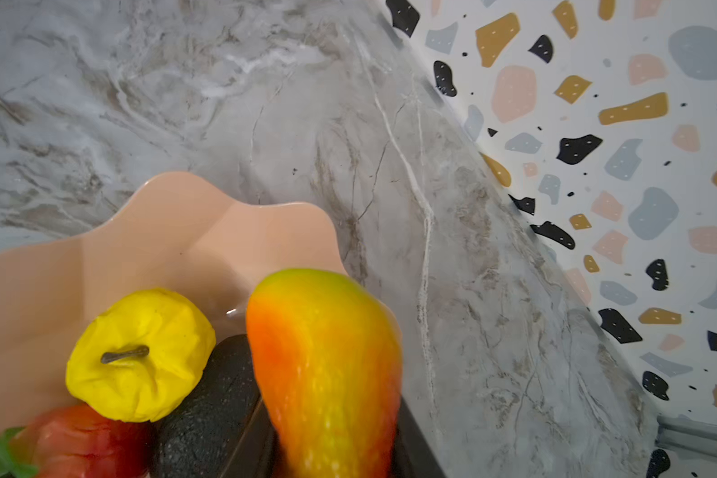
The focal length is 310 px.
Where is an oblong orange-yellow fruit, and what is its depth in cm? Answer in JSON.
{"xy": [327, 371], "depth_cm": 6.9}
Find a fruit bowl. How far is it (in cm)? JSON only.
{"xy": [22, 296], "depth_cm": 15.7}
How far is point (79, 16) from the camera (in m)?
0.251
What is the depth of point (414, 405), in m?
0.281
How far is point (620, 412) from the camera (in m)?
0.382
